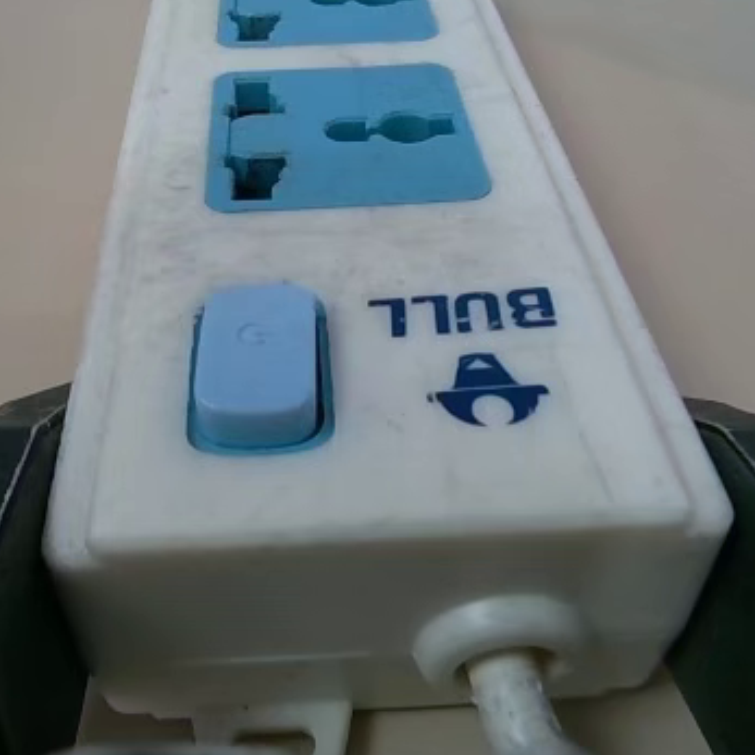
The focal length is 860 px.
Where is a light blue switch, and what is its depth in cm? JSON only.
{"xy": [260, 329], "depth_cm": 7.6}
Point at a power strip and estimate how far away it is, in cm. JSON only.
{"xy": [379, 438], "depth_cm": 7.1}
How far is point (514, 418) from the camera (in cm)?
7.2
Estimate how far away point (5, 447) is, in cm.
7.3
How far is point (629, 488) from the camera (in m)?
0.07
